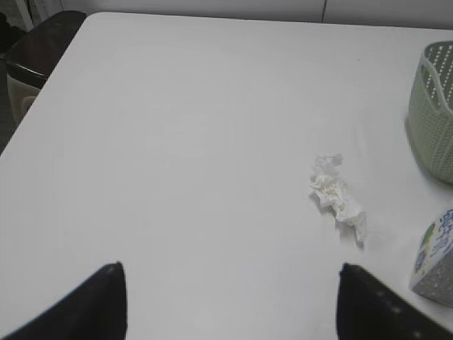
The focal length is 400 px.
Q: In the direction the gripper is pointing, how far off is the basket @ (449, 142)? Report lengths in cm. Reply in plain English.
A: The approach-axis offset between the TCP and the basket is 28.5 centimeters.
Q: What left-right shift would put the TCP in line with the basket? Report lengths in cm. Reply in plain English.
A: The left-right offset of the basket with respect to the end effector is 21.4 centimeters to the right.
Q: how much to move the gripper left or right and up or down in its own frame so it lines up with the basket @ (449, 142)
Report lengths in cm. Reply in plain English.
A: To center the basket @ (449, 142) on the tool axis, the gripper moves 21.4 centimeters to the right and 2.6 centimeters down.
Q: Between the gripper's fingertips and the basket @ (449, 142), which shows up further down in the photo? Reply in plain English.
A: In the photo, the gripper's fingertips appear further down.
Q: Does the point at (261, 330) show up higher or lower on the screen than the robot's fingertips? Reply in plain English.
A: In the frame, the point at (261, 330) appears lower than the robot's fingertips.
